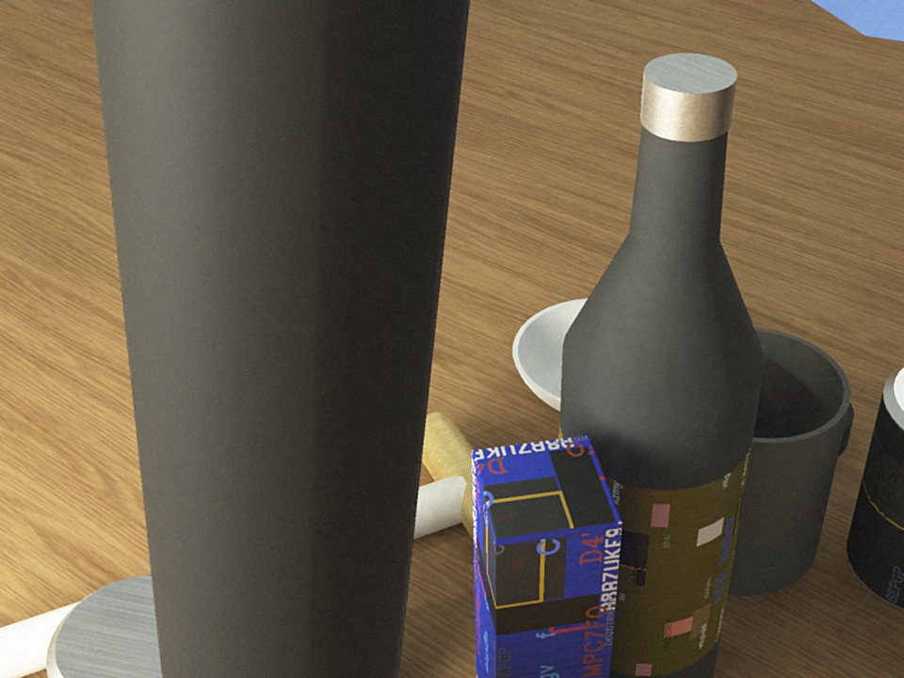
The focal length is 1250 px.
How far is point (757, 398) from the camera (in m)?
0.469
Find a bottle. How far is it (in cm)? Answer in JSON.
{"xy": [670, 379], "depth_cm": 44.3}
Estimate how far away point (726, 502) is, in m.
0.485
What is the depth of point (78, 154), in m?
0.996
